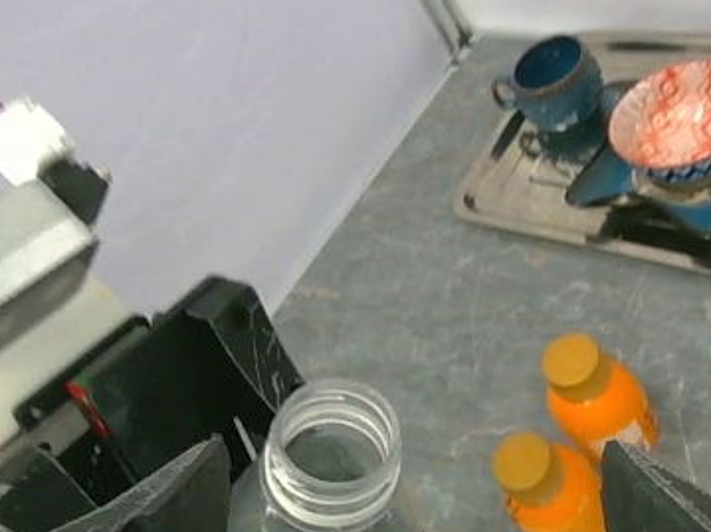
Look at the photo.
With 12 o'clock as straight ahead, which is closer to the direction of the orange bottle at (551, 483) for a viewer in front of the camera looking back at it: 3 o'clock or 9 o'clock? 9 o'clock
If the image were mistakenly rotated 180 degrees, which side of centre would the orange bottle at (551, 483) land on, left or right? left
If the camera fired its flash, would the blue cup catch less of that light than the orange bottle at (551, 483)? yes
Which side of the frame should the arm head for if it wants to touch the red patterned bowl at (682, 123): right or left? right
